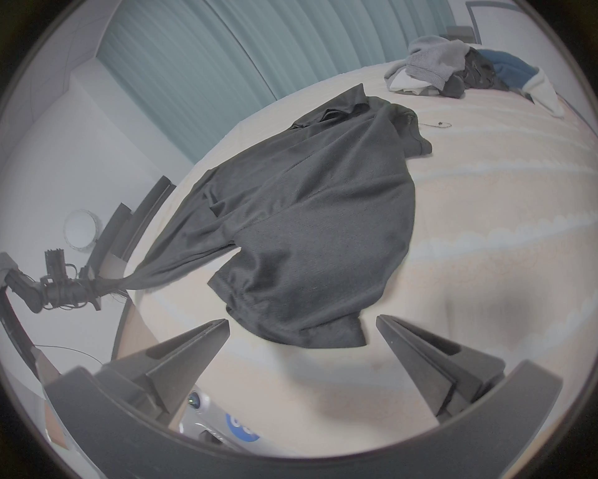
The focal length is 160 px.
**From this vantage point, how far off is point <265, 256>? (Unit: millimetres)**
132 mm

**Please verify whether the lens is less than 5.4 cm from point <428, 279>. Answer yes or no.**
no

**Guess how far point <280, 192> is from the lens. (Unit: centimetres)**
17.4 cm

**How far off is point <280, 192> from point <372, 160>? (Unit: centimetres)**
10.2 cm

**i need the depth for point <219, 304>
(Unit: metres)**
0.141 m

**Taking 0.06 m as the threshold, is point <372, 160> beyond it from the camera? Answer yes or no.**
yes

